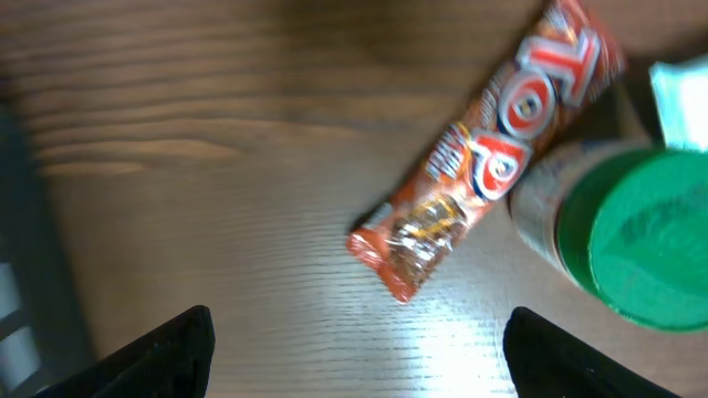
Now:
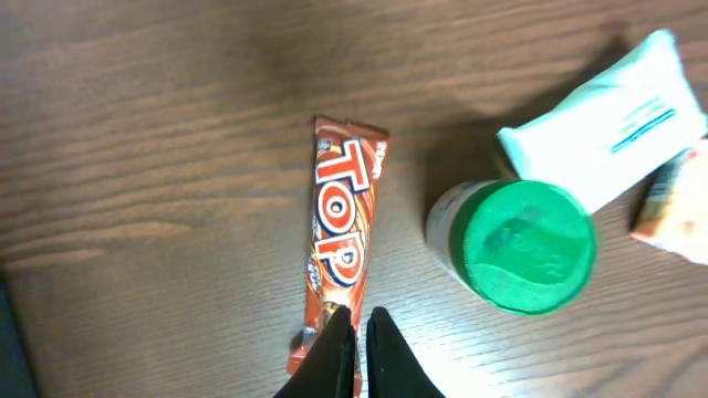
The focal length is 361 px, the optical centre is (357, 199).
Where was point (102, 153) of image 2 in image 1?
[144, 52]
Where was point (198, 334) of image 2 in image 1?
[235, 271]
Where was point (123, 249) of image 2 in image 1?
[162, 167]
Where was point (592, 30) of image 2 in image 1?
out of view
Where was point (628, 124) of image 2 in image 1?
out of view
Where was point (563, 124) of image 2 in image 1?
out of view
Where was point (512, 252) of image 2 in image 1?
[658, 247]
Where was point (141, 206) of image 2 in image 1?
[183, 121]
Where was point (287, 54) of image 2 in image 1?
out of view
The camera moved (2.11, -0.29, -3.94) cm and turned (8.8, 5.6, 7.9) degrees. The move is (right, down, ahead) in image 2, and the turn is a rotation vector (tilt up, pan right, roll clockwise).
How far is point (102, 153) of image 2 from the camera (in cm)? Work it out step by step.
Match in image 1: (144, 52)
Lens distortion: small
With the camera's turn undone = (144, 52) rotated by (-8.8, -5.6, -7.9) degrees = (89, 139)
Disparity in y = 139 - 153 = -14 px
Pixels from centre = 139 - 199 = -60 px
Depth = (focal length * move down - pixels from centre * move ahead) / disparity = (361 * (-0.29) - (-60) * (-3.94)) / (-14) = (-104.69 - 236.4) / (-14) = -341.09 / (-14) = 24.4 cm
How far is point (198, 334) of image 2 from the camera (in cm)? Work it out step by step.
Match in image 1: (235, 271)
Lens distortion: small
With the camera's turn undone = (235, 271) rotated by (-8.8, -5.6, -7.9) degrees = (203, 355)
Disparity in y = 355 - 334 = 21 px
Pixels from centre = 355 - 199 = 156 px
Depth = (focal length * move down - pixels from centre * move ahead) / disparity = (361 * (-0.29) - 156 * (-3.94)) / 21 = (-104.69 - (-614.64)) / 21 = 509.95 / 21 = 24.3 cm
